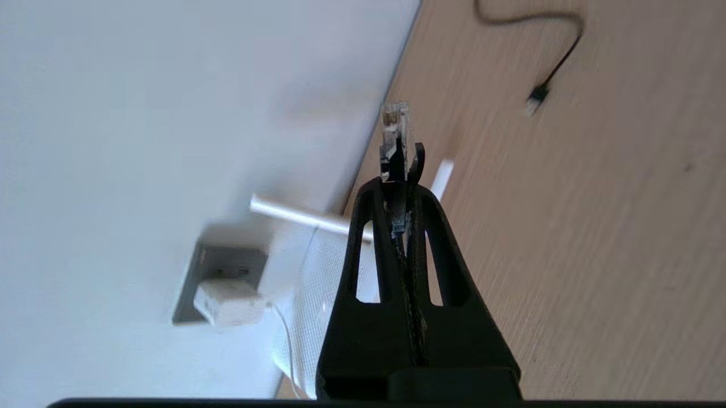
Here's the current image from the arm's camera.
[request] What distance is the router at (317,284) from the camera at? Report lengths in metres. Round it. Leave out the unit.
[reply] 0.47
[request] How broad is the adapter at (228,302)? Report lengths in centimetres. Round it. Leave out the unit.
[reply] 5
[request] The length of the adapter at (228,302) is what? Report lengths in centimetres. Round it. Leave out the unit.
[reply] 7
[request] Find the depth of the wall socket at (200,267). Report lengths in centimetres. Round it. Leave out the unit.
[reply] 38
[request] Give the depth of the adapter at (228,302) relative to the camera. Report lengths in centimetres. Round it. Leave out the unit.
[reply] 37
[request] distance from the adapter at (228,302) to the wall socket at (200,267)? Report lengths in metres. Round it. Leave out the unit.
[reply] 0.05
